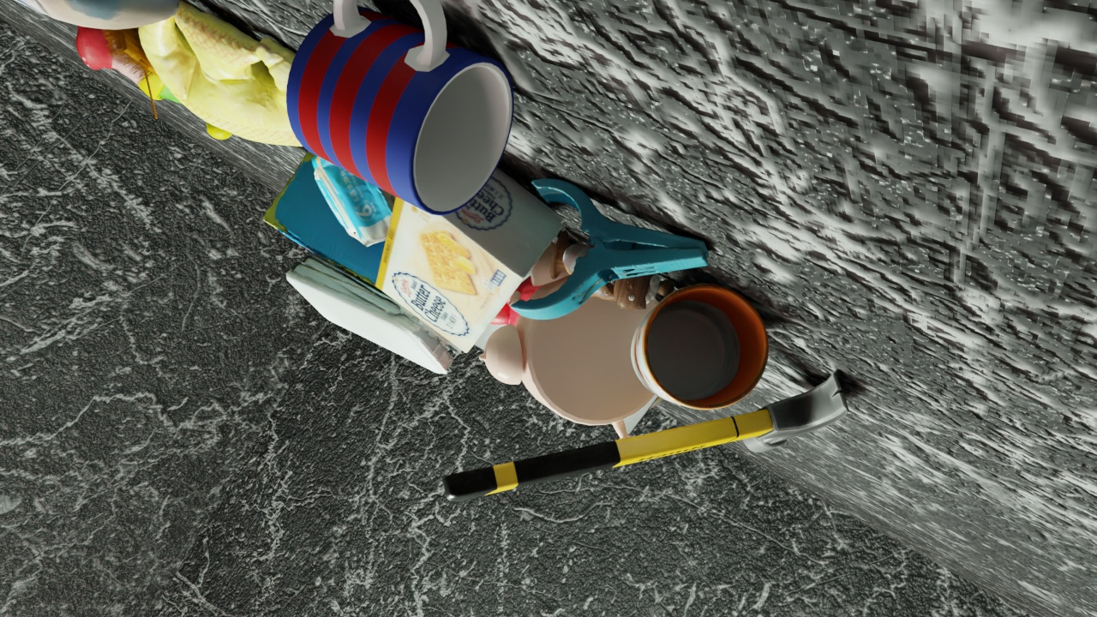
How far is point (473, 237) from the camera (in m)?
0.583
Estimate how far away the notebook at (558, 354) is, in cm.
79.0
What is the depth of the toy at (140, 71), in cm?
72.1
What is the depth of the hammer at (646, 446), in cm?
61.2
